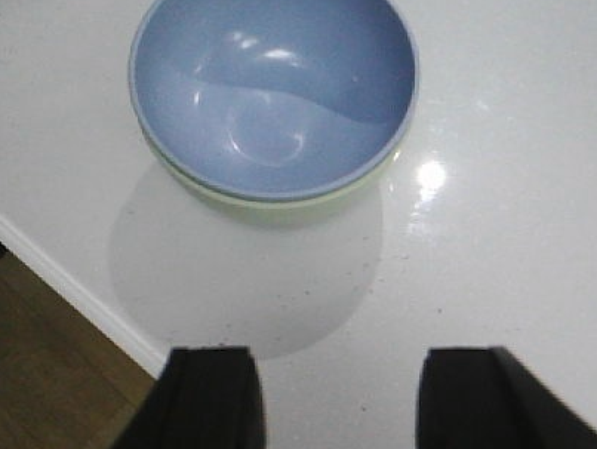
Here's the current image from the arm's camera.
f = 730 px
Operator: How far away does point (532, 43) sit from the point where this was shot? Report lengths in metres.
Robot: 0.441
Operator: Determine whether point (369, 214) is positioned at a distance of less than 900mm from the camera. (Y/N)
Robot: Y.
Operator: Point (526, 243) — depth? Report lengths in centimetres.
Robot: 37.7
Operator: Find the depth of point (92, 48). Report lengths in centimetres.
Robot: 44.1
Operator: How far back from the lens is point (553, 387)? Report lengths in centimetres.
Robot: 34.1
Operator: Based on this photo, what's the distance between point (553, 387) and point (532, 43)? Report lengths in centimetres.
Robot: 21.3
